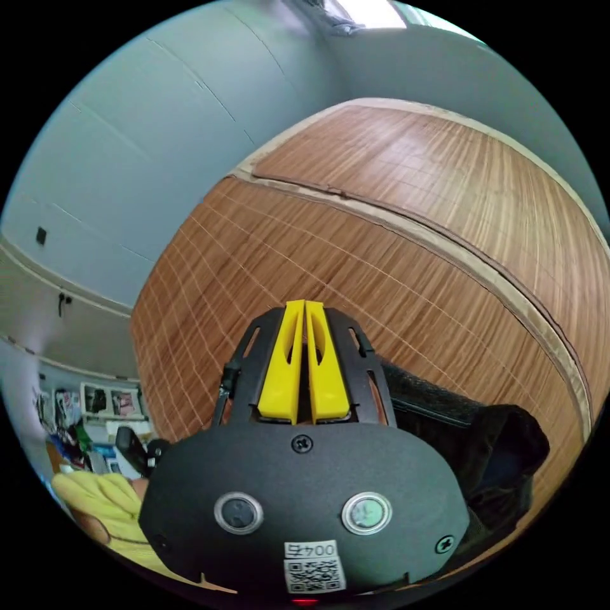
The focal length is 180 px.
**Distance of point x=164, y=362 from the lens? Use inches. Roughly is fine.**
It's 15 inches away.

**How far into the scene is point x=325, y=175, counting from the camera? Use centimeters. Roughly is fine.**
Around 33 centimeters.

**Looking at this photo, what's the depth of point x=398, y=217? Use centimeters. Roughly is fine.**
Looks like 24 centimeters.

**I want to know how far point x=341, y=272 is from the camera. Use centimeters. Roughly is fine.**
Roughly 26 centimeters from the viewpoint.

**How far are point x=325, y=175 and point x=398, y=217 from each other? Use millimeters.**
I get 205 millimeters.

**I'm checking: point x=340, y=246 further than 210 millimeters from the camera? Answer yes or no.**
yes

